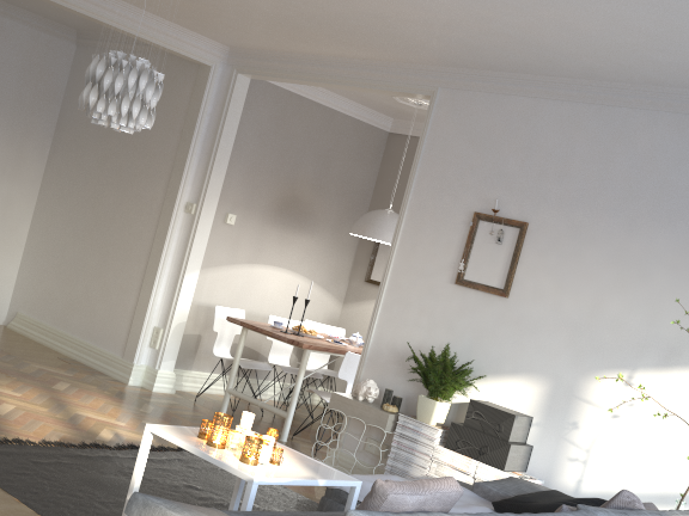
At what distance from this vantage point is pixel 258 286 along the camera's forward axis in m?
9.22

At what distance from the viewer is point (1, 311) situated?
964 cm

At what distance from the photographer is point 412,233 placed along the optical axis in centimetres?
698

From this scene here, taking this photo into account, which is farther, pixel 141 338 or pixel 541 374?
pixel 141 338

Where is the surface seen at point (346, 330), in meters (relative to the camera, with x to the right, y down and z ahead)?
(0.01, 0.68, 9.99)

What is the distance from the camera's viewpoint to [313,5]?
6132mm

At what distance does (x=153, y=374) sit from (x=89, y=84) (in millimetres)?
4039

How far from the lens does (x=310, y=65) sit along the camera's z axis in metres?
7.79

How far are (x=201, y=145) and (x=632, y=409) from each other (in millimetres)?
4151

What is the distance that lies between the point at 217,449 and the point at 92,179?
520 centimetres

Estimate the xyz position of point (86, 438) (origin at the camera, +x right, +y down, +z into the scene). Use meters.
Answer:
(-1.52, 1.07, 6.17)

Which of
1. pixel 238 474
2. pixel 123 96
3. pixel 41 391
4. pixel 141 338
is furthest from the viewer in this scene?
pixel 141 338

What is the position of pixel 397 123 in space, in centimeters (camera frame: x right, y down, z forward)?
(49, -125, 993)

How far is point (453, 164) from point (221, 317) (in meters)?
2.63

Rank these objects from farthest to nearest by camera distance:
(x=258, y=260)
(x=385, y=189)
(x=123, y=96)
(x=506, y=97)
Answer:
1. (x=385, y=189)
2. (x=258, y=260)
3. (x=506, y=97)
4. (x=123, y=96)

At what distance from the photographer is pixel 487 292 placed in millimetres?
6501

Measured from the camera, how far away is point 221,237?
8.79 metres

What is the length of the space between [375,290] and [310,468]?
17.4 feet

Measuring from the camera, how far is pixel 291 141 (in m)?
9.16

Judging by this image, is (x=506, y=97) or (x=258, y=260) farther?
(x=258, y=260)

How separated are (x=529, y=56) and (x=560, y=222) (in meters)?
0.99

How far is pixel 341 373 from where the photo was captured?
756cm

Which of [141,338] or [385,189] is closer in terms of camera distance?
[141,338]
